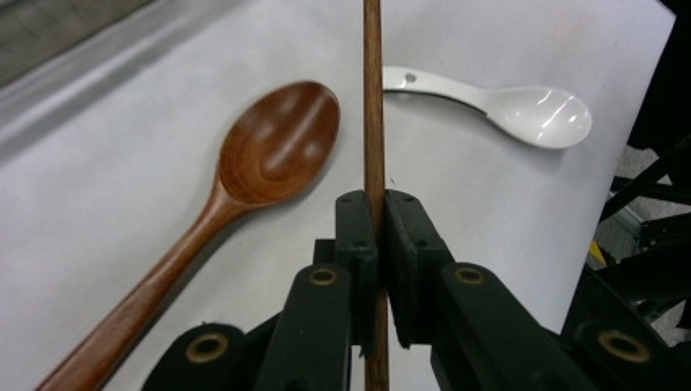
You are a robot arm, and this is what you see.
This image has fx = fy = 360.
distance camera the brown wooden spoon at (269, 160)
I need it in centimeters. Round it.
It's 15 cm away.
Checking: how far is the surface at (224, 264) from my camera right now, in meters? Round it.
About 0.14 m from the camera.
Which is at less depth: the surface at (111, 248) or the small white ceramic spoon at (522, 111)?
The nearer one is the surface at (111, 248).
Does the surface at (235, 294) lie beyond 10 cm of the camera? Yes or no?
yes
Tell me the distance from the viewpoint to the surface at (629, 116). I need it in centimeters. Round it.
Depth: 26 cm.
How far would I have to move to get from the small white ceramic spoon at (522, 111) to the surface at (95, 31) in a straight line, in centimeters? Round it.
22 cm
